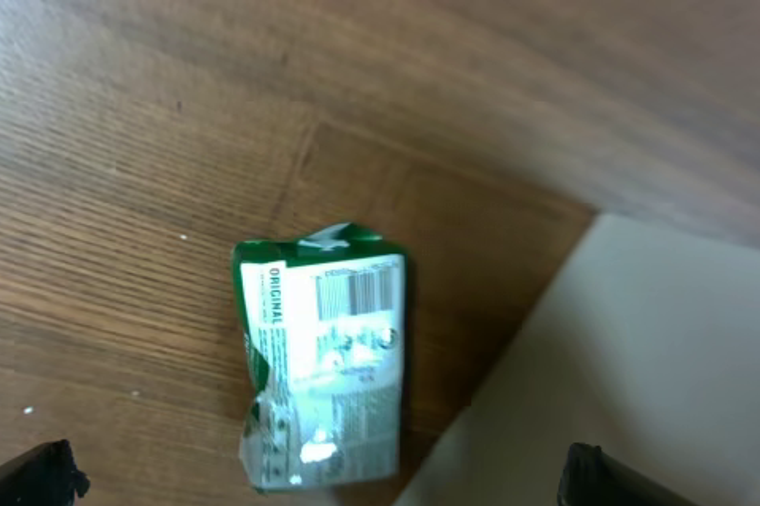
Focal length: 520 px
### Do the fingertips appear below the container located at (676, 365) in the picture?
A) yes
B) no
A) yes

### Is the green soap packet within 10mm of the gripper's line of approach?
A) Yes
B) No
B) No

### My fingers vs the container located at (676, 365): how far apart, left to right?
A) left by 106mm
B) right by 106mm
B) right by 106mm

